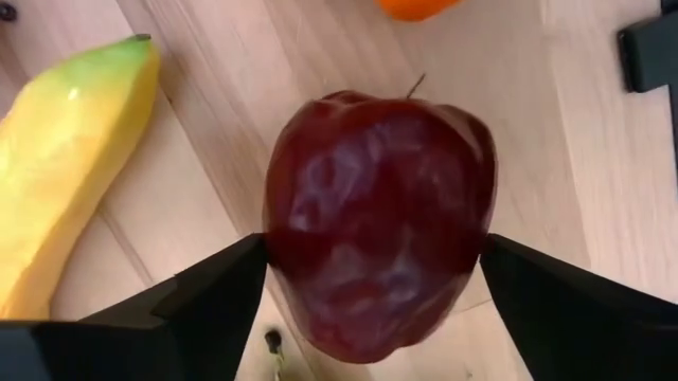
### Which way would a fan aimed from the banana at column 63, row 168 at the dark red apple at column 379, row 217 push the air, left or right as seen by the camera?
right

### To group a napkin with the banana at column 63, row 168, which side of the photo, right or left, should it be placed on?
left

